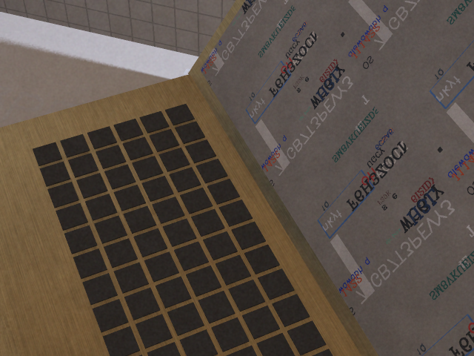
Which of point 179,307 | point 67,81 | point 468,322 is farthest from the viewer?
point 67,81

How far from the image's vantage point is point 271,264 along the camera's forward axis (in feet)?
1.445

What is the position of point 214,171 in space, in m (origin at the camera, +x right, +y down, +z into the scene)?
(-0.015, -0.004, 0.486)

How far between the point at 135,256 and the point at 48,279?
5.2 centimetres

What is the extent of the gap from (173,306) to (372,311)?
0.367ft

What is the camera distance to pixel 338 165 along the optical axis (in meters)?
0.432

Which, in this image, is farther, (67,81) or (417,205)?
(67,81)

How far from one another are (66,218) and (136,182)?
2.01 inches

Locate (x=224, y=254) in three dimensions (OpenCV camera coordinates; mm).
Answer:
(-8, 46, 444)

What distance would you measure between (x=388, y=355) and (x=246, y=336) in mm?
77

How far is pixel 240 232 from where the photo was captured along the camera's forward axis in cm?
45.5

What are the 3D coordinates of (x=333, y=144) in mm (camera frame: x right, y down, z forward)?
(57, -19, 436)

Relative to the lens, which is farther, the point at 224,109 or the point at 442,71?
the point at 224,109

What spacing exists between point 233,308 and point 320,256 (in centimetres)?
6.0

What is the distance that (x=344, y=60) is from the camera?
43.8 cm

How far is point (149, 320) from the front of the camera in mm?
414

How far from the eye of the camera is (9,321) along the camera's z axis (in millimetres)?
412

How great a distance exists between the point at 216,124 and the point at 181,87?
45 mm

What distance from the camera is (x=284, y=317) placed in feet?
1.369

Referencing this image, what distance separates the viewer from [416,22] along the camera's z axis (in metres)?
0.403

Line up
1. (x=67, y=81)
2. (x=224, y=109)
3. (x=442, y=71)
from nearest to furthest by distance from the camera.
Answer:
(x=442, y=71), (x=224, y=109), (x=67, y=81)

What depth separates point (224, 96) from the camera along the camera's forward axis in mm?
515

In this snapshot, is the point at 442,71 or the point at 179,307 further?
the point at 179,307
